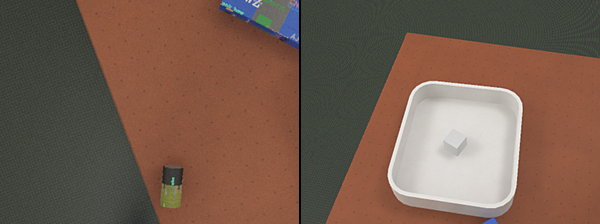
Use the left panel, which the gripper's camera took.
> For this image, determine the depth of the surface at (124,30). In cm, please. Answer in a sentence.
The camera is 45.1cm from the surface at (124,30).
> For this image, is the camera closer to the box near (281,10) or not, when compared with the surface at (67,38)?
Yes.
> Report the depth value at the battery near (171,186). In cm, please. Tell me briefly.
About 42.6cm.
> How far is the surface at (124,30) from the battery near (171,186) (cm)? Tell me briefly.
Roughly 20.9cm.
